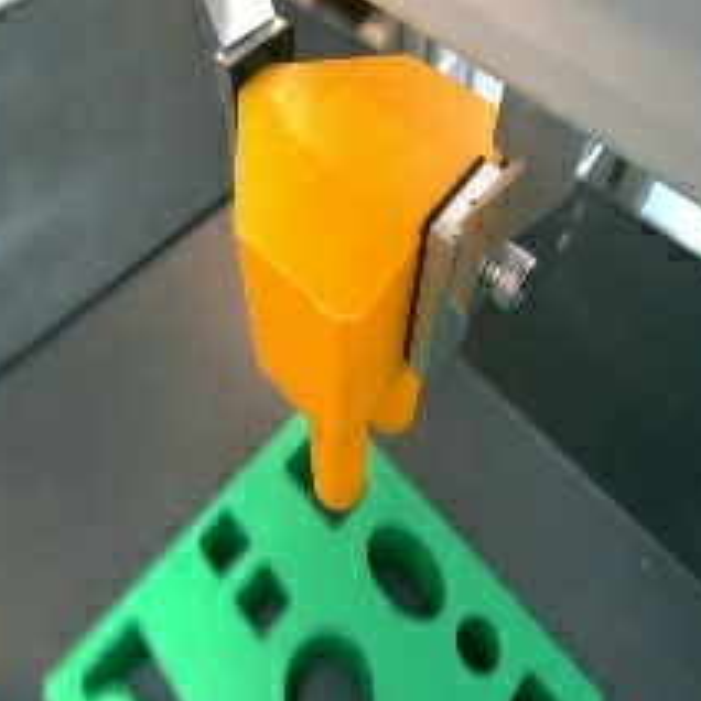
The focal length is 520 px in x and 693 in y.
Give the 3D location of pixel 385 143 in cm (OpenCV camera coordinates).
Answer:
(0.8, -3.8, 12.8)

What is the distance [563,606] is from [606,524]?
66mm

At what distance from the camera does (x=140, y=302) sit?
0.496m

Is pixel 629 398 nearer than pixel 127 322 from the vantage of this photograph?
Yes

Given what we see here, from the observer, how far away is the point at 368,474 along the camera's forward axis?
362mm

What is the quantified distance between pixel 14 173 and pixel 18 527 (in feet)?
0.771

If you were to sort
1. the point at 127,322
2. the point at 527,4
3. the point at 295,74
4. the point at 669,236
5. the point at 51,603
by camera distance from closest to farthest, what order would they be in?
the point at 527,4, the point at 295,74, the point at 669,236, the point at 51,603, the point at 127,322

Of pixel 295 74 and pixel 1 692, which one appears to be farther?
pixel 1 692

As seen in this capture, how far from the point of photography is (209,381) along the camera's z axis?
45.4cm

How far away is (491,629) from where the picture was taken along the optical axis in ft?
1.048

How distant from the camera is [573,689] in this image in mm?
302

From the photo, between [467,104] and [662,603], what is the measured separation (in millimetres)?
362

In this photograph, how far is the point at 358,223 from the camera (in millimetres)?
116

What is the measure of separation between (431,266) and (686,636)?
0.372 metres

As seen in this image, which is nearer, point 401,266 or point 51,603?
point 401,266

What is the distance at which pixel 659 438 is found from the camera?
0.371 m

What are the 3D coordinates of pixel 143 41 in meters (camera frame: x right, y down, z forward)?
(-0.200, -0.225, 0.489)

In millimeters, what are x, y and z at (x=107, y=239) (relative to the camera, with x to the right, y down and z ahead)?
(-249, -85, 513)

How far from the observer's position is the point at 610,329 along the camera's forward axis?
1.196ft

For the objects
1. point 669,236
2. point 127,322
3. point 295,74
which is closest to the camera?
point 295,74

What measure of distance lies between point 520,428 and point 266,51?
36.4cm

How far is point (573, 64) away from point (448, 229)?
1.74 inches

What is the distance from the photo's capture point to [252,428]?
0.433m
